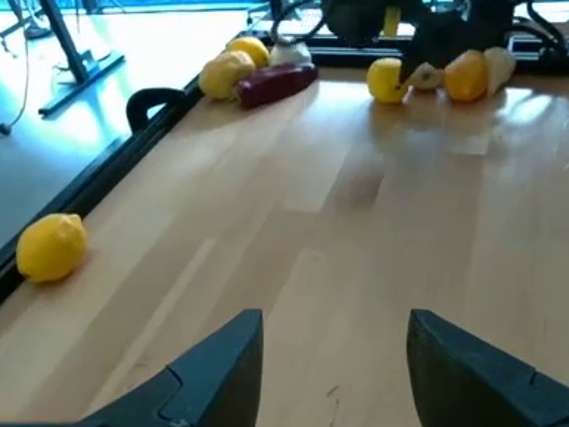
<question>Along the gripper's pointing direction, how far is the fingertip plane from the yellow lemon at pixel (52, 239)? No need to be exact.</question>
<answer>Roughly 0.30 meters</answer>
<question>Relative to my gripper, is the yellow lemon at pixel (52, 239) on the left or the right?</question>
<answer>Left</answer>
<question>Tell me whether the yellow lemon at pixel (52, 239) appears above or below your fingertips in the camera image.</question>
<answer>Above</answer>
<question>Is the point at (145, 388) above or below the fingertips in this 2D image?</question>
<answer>Below</answer>
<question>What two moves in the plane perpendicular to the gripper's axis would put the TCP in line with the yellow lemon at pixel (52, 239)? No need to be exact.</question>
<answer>0.22 meters to the left, 0.08 meters down</answer>
